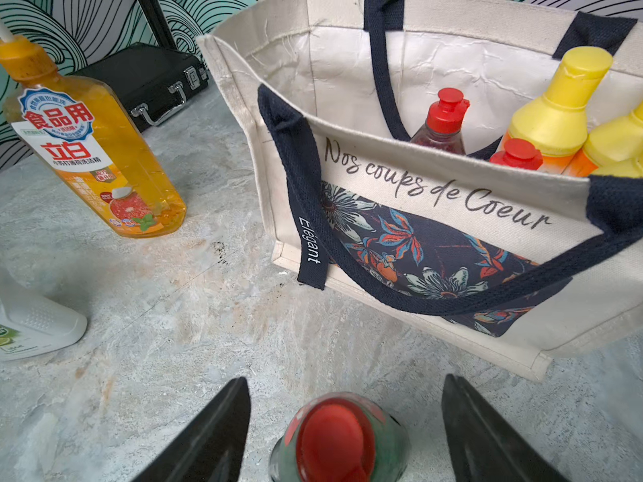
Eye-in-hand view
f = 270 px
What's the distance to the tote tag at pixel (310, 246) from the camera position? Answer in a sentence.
In this image, the depth of the tote tag at pixel (310, 246) is roughly 0.313 m.
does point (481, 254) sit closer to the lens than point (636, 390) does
Yes
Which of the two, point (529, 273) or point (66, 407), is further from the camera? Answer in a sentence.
From the camera's viewpoint, the farther of point (529, 273) and point (66, 407) is point (66, 407).
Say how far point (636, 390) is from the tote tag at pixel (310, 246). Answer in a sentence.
Measured in 3D, the distance from point (636, 390) to the tote tag at pixel (310, 246) is 0.381 m.
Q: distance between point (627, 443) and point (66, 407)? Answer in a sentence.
From point (627, 443) to point (66, 407) it is 0.563 m.
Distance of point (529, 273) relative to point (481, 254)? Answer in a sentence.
The Euclidean distance from point (481, 254) to point (529, 273) measures 0.050 m.
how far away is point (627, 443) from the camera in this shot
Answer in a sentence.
The depth of point (627, 443) is 0.244 m.
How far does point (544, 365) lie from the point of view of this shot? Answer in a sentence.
Point (544, 365) has a depth from the camera of 0.276 m.
